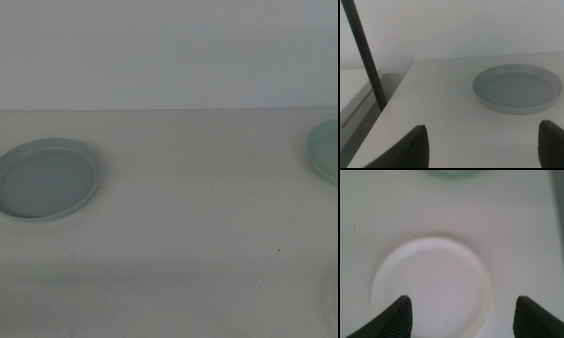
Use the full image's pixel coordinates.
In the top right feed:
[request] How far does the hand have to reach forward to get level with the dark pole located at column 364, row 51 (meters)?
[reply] 0.293
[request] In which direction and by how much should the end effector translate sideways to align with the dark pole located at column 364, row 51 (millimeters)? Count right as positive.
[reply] -213
